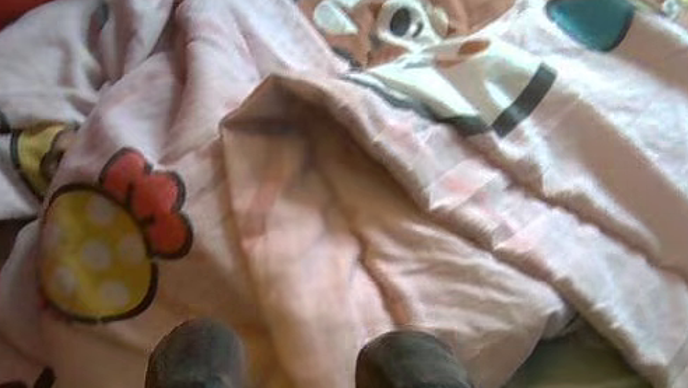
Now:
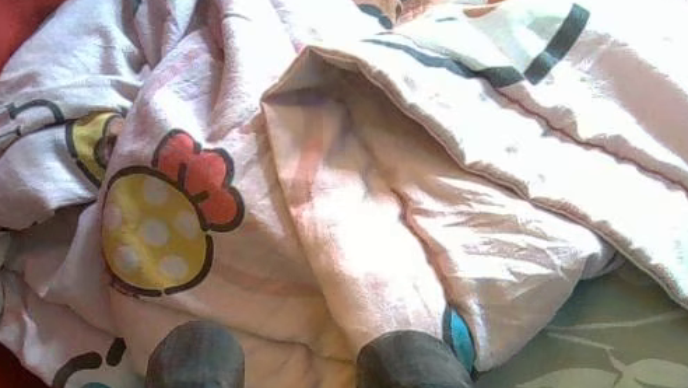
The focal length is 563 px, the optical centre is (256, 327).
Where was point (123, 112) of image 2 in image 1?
[75, 127]
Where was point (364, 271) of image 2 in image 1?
[317, 312]
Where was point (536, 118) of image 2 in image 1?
[501, 171]
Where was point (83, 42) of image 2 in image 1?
[42, 53]
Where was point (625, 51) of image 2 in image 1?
[590, 114]
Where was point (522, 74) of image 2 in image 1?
[489, 126]
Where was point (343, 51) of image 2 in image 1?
[308, 82]
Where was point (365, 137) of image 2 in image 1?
[327, 174]
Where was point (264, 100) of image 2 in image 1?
[224, 125]
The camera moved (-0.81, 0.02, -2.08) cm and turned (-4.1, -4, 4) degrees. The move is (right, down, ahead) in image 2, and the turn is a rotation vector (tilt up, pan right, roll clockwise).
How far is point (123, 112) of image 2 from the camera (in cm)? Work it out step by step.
Match in image 1: (75, 127)
Lens distortion: small
Corrected for the turn = (75, 127) rotated by (4.1, 4, -4) degrees = (98, 97)
Shift in x = 98 − 123 = -25 px
Pixels from centre = 98 − 256 = -158 px
Depth = (focal length × move right − pixels from centre × move ahead) / shift = (563 × (-0.81) − (-158) × (-2.08)) / (-25) = (-456.03 − 328.64) / (-25) = -784.67 / (-25) = 31.4 cm
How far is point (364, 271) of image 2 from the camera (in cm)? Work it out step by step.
Match in image 1: (317, 312)
Lens distortion: small
Corrected for the turn = (317, 312) rotated by (4.1, 4, -4) degrees = (355, 266)
Shift in x = 355 − 364 = -9 px, too small to triangulate
Depth by eye ≈ 24.8 cm
